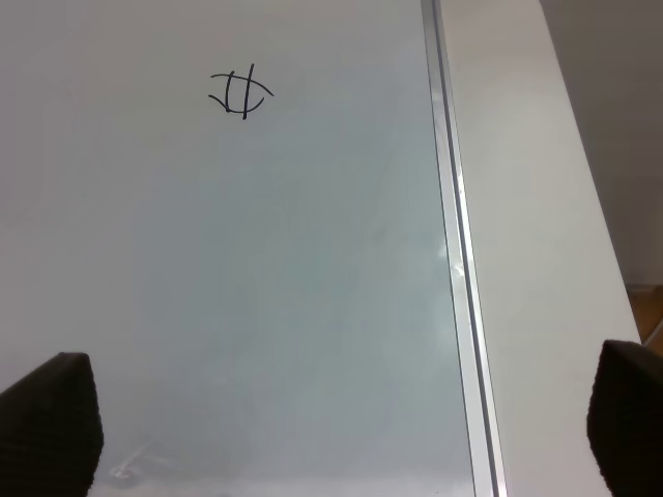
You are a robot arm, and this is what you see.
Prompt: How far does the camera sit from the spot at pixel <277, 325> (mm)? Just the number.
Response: 399

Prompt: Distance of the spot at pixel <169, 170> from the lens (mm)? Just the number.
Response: 469

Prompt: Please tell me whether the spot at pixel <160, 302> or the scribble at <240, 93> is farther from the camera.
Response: scribble at <240, 93>

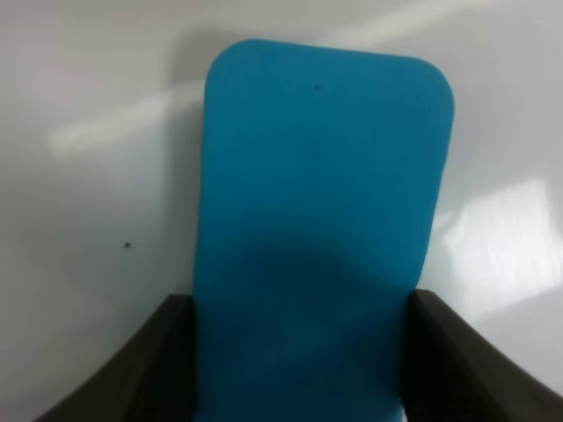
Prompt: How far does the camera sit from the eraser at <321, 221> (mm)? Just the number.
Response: 107

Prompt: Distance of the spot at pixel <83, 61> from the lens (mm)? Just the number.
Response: 114

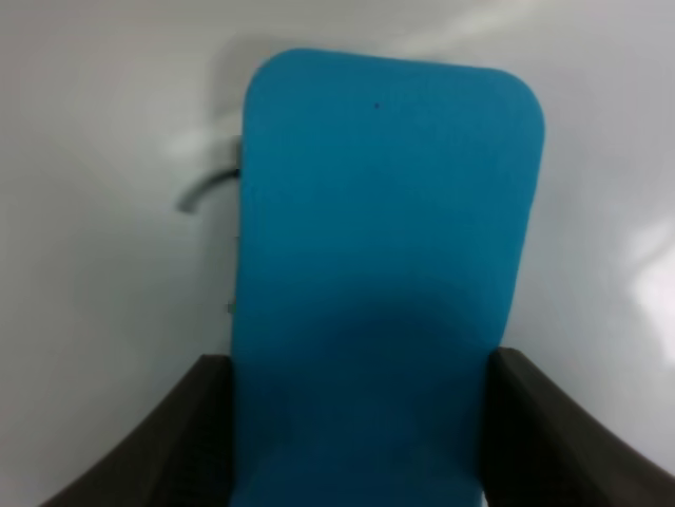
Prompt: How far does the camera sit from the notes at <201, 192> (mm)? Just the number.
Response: 124

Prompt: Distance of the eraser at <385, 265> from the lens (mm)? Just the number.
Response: 105

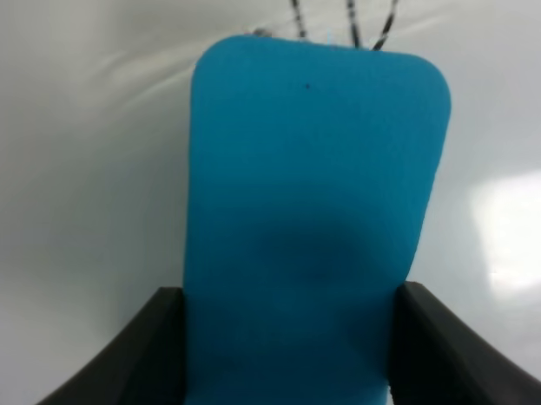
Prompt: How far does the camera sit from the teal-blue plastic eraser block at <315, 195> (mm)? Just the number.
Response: 105

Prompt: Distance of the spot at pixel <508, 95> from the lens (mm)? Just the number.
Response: 162

